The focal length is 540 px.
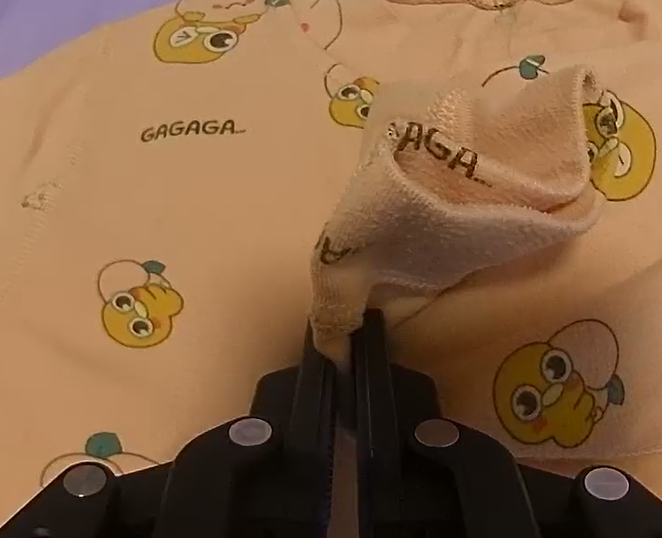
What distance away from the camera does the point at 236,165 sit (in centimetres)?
14.4

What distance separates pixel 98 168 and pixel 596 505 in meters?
0.154

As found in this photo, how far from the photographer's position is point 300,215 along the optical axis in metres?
0.133

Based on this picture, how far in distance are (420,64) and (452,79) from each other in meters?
0.011

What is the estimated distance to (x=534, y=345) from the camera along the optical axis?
0.355ft

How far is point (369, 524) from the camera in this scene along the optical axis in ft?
0.236

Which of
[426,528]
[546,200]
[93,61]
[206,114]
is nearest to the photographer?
[426,528]

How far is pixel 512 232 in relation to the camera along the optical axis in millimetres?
91

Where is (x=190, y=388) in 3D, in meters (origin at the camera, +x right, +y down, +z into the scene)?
(-0.032, 0.028, 0.121)

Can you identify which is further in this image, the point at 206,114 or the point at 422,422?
the point at 206,114

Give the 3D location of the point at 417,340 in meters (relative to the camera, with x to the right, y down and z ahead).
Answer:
(0.018, 0.015, 0.113)

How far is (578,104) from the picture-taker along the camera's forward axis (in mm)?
89

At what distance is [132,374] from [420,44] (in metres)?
0.120

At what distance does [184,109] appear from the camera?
0.156 metres

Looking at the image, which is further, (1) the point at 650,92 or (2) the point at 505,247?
(1) the point at 650,92

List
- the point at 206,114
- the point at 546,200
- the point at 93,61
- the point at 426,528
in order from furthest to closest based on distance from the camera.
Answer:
the point at 93,61 → the point at 206,114 → the point at 546,200 → the point at 426,528

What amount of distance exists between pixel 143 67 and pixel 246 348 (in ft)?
0.349

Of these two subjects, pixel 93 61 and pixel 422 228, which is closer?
pixel 422 228

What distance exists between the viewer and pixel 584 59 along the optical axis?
132 millimetres

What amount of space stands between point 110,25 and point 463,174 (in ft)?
0.525

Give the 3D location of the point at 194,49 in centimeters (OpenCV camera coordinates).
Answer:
(-4.6, -7.1, 16.6)

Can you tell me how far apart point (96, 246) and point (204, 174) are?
0.037 metres

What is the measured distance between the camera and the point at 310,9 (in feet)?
0.529
